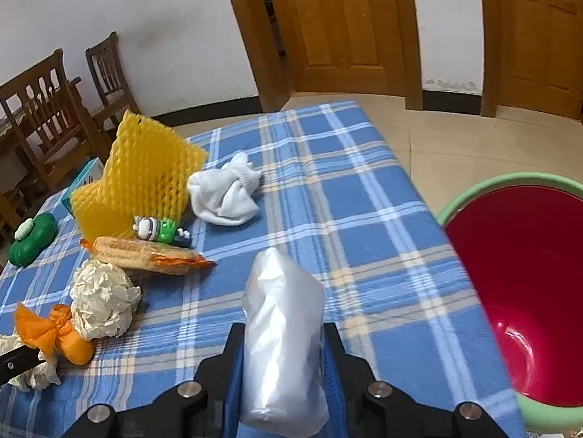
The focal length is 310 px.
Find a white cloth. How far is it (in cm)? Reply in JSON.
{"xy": [221, 194], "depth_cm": 23.7}
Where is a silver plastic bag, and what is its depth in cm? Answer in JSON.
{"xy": [282, 300], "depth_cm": 11.0}
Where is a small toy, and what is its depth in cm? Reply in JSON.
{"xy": [162, 230], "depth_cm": 22.9}
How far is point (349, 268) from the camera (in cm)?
19.6
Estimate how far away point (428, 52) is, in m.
1.211
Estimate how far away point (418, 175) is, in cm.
110.7
